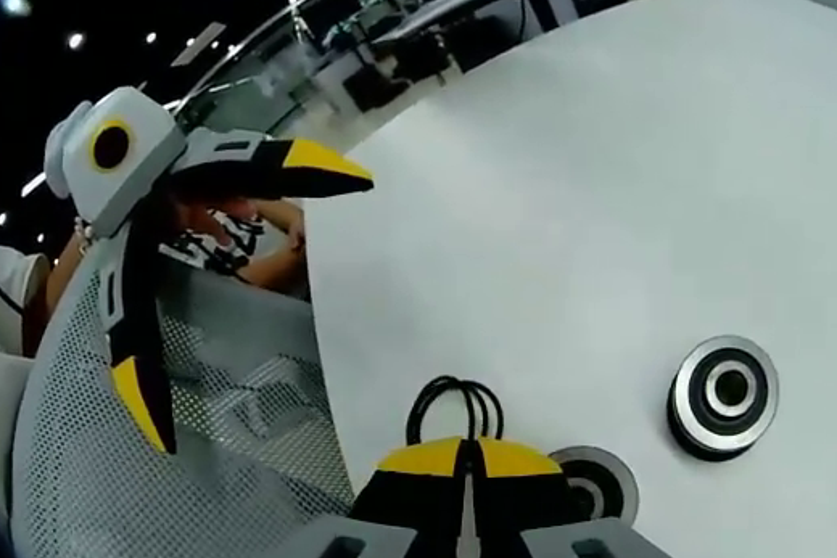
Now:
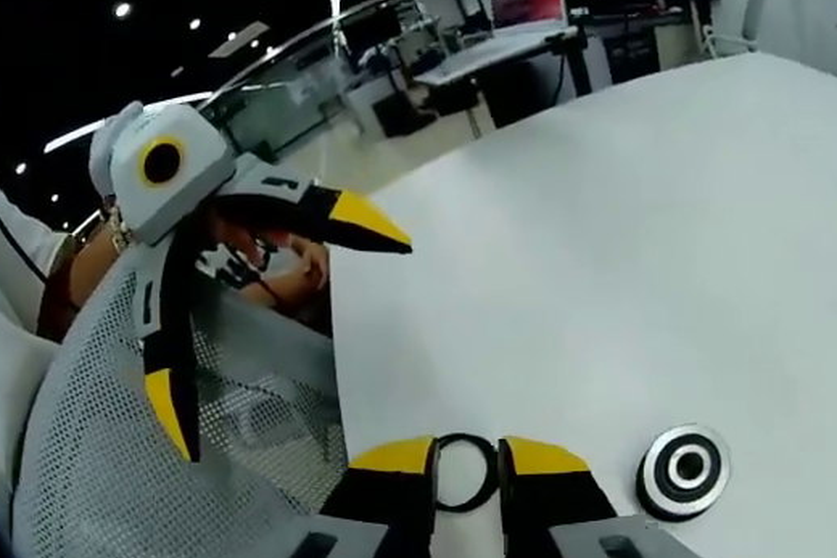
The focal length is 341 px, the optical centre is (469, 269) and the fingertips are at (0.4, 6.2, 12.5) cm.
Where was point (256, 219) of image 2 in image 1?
[214, 191]
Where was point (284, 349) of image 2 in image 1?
[262, 321]
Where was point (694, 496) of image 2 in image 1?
[740, 425]
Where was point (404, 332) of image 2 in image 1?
[386, 280]
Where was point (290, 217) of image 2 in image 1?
[245, 179]
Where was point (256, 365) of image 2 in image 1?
[231, 342]
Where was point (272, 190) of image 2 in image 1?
[225, 155]
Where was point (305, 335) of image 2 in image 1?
[280, 302]
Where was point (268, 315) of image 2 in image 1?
[241, 288]
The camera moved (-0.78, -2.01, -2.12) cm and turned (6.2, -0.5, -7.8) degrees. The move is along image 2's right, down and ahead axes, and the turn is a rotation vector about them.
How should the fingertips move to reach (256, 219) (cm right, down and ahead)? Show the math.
In image 1: (214, 191)
Lens distortion: too large to triangulate
Depth ≈ 18.4 cm
Right of the camera ≈ -13.5 cm
Down from the camera ≈ -3.2 cm
Offset = (right, down, depth) - fingertips = (-13.5, -3.2, 18.4) - (0.4, 6.2, 12.5) = (-13.9, -9.4, 5.9) cm
If I closed now, would that point be between the fingertips? no
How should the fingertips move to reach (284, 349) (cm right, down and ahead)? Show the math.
In image 1: (262, 321)
Lens distortion: too large to triangulate
Depth ≈ 23.5 cm
Right of the camera ≈ -14.6 cm
Down from the camera ≈ 6.3 cm
Offset = (right, down, depth) - fingertips = (-14.6, 6.3, 23.5) - (0.4, 6.2, 12.5) = (-15.0, 0.1, 11.0) cm
If I closed now, would that point be between the fingertips? no
